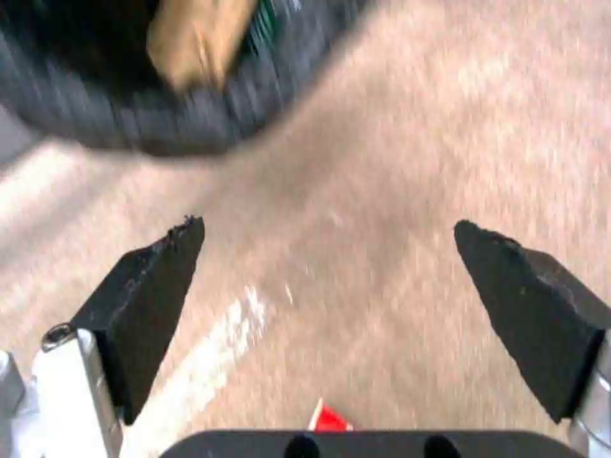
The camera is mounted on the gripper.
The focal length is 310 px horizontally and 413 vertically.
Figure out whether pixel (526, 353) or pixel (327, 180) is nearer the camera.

Pixel (526, 353)

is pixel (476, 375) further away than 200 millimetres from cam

Yes

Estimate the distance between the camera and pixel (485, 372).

About 315 millimetres

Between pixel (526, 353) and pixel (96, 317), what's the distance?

About 116 millimetres

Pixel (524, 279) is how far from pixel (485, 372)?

About 273 millimetres

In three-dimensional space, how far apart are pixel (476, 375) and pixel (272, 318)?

About 223 millimetres

